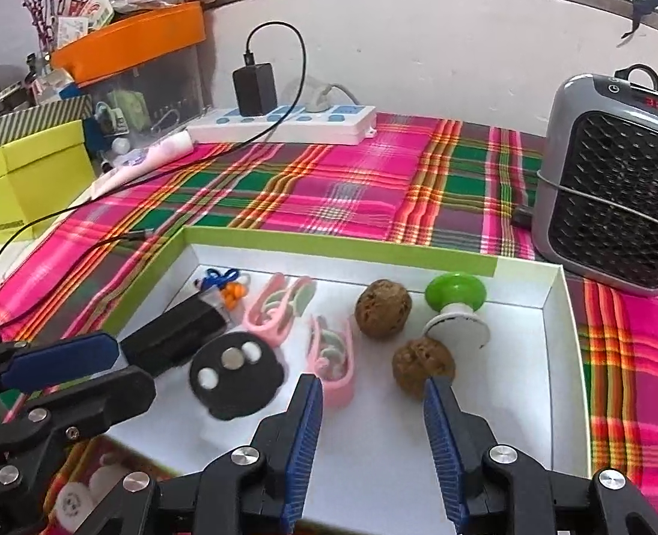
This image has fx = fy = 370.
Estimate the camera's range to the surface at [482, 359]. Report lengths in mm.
Depth: 175 millimeters.
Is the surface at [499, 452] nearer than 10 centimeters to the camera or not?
Yes
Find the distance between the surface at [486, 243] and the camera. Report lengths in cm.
It's roughly 24.3 centimeters from the lens.
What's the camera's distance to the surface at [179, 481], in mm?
71 millimeters, roughly.
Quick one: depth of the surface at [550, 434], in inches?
5.4 inches from the camera.
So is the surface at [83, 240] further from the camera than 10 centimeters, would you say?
Yes
